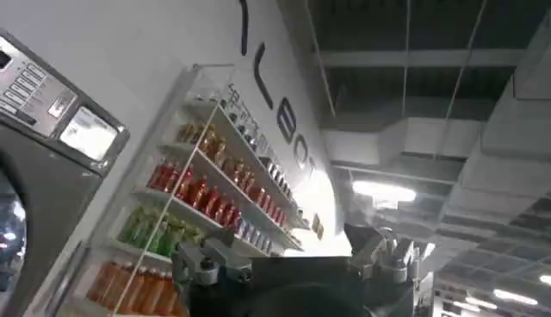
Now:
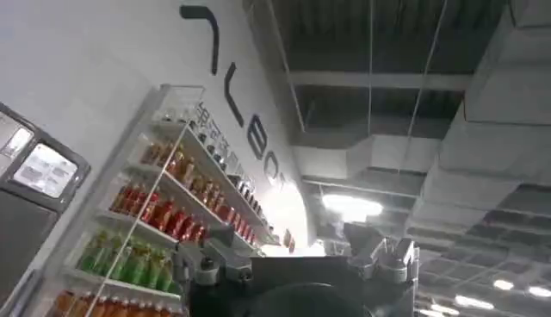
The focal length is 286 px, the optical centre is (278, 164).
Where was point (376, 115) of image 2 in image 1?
[412, 97]
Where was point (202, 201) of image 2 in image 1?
[233, 180]
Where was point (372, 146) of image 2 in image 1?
[406, 129]
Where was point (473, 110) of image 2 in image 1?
[524, 87]
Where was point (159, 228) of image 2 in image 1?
[193, 205]
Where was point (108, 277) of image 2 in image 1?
[147, 250]
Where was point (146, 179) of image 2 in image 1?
[180, 157]
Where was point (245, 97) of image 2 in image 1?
[275, 79]
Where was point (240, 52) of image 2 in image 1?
[269, 32]
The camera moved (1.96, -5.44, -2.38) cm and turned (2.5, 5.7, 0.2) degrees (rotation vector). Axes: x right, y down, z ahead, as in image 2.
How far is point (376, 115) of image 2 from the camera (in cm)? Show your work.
Match in image 1: (412, 97)
Lens distortion: small
With the camera's turn undone = (412, 97) rotated by (-2.5, -5.7, -0.2) degrees = (378, 112)
Parallax in y = 112 - 115 = -3 px, too small to triangulate
Estimated depth ≈ 500.5 cm
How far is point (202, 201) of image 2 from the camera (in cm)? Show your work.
Match in image 1: (233, 180)
Lens distortion: small
With the camera's turn undone = (233, 180) rotated by (-2.5, -5.7, -0.2) degrees = (203, 193)
Parallax in y = 193 - 201 = -8 px, too small to triangulate
Estimated depth ≈ 221.3 cm
